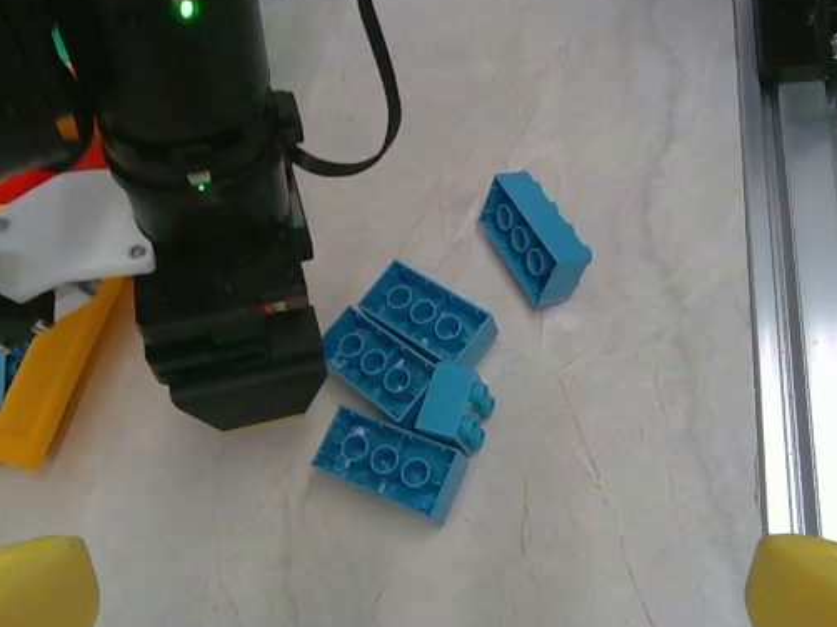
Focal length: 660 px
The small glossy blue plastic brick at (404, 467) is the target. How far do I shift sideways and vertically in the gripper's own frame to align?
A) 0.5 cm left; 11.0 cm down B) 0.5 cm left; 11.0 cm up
A) 0.5 cm left; 11.0 cm down
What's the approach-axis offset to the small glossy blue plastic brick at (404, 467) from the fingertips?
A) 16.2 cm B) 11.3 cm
A) 16.2 cm
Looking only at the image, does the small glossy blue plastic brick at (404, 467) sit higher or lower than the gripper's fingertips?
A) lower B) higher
B) higher
